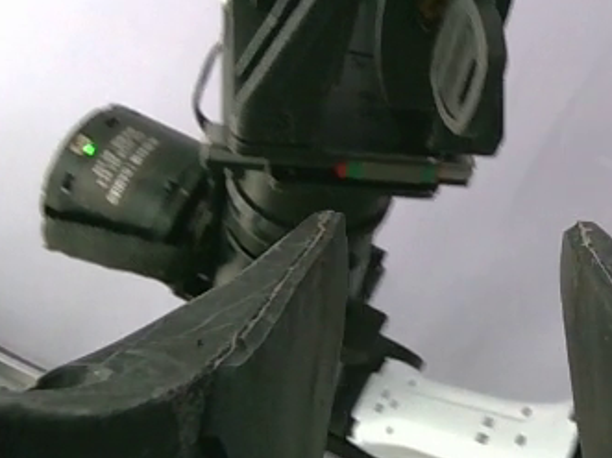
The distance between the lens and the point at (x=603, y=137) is 679 mm.
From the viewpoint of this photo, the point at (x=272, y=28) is 219 mm away.
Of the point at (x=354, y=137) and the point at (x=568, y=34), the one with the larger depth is the point at (x=568, y=34).
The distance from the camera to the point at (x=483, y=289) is 713 mm.
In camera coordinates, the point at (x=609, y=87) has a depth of 670 mm.
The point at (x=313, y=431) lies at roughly 125 mm from the camera.
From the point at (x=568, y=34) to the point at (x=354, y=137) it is 507 mm.
